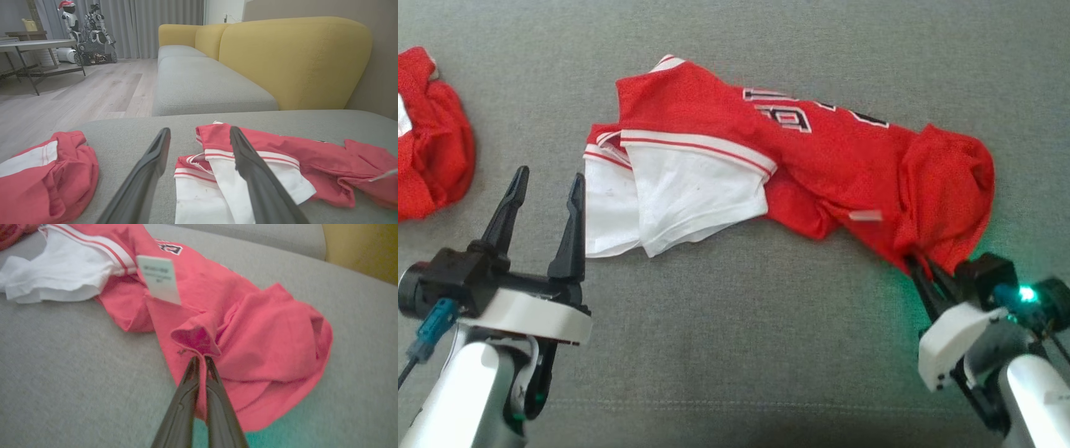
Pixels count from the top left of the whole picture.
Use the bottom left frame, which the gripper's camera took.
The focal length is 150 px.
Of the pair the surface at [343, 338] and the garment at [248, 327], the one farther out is the surface at [343, 338].
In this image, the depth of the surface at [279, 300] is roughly 14.6cm.
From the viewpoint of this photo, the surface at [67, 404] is 12.6cm away.
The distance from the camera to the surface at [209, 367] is 9.7cm.
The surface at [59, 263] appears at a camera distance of 17.4cm.
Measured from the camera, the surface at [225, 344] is 11.9cm away.
